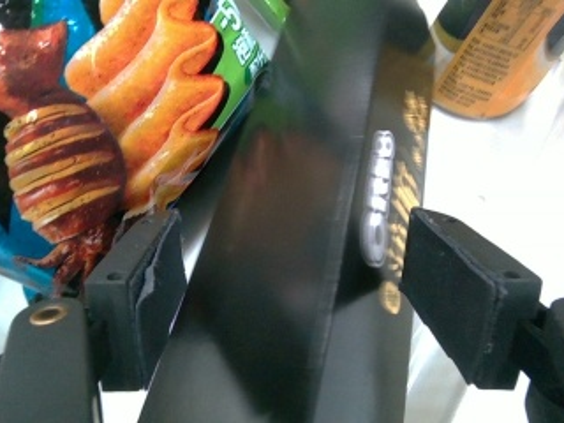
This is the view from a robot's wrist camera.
### Distance between the spot at (445, 284) and the box @ (281, 265) please
Give it in centimetres. Use a full sentence.
The segment joining the spot at (445, 284) and the box @ (281, 265) has a length of 3.8 cm.

### What's the range from the camera to the box @ (281, 265)? Give it in centimetres. Use a full sentence.
The depth at the box @ (281, 265) is 9.8 cm.

### What's the distance from my viewpoint to the spot at (87, 110)? Give it in centimetres. Use a full sentence.
The estimated depth of the spot at (87, 110) from the camera is 9.7 cm.

### Along the viewing direction, how far away is the spot at (549, 237)? Give it in centimetres. Use a full sentence.
The depth at the spot at (549, 237) is 18.1 cm.

### The spot at (418, 298) closer than 20 cm to the lens? Reply YES or NO.
YES

### Find the depth of the spot at (53, 305). Give it in centimetres. Use a full sentence.
The spot at (53, 305) appears at a camera distance of 6.3 cm.

### Between the spot at (360, 177) and the spot at (87, 110), how far is it? Give it in centimetres. Use a full sentence.
The distance from the spot at (87, 110) to the spot at (360, 177) is 7.3 cm.

